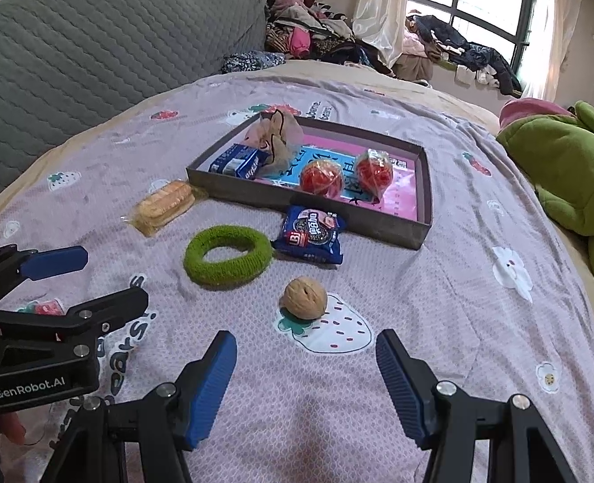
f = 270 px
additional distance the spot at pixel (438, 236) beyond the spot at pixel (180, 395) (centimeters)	23
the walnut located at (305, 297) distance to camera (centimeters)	20
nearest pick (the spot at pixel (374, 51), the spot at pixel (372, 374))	spot at pixel (372, 374)
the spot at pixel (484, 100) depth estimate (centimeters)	197
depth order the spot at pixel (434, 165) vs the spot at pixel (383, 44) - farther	spot at pixel (383, 44)
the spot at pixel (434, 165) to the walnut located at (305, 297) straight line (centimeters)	38
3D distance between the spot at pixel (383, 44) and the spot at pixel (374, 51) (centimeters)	15
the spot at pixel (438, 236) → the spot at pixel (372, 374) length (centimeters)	20
